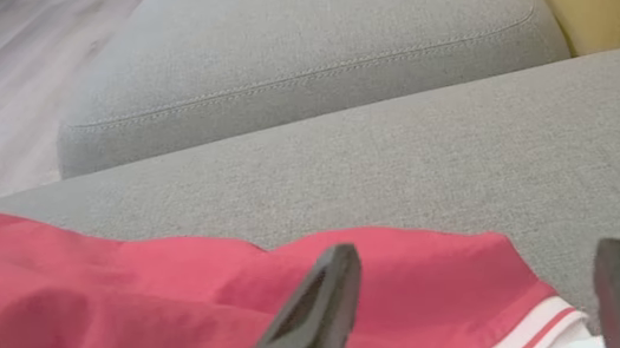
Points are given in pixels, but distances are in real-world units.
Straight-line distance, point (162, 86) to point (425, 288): 50cm.
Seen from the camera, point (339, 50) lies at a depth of 62cm.
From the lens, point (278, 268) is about 22cm away.
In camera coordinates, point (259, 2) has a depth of 73cm.
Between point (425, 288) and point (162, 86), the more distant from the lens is point (162, 86).
